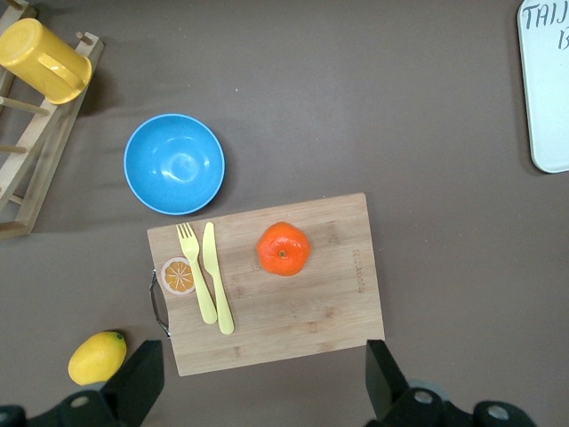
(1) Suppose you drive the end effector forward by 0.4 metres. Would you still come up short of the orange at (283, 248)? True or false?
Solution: False.
